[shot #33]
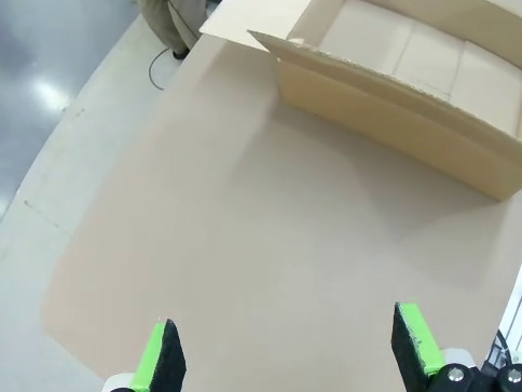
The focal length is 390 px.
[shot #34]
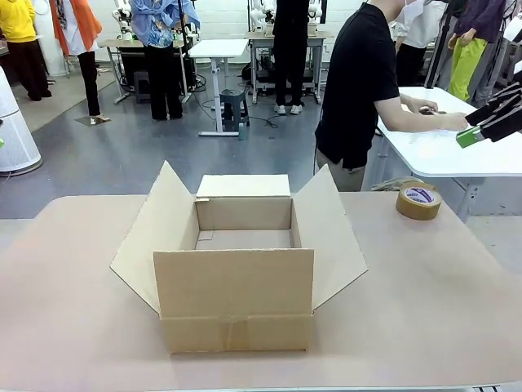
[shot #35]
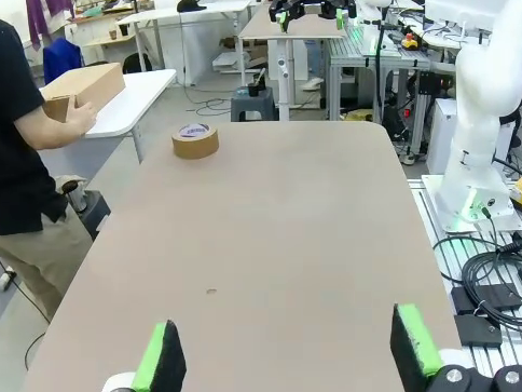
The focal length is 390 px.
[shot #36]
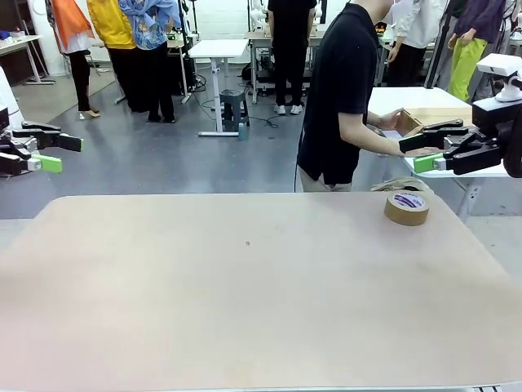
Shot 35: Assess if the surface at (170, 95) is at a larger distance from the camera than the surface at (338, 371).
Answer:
Yes
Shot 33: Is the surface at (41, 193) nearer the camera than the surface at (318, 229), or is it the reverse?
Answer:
The surface at (318, 229)
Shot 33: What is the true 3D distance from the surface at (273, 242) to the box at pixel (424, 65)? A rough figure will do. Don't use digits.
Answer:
Thirty-six centimetres
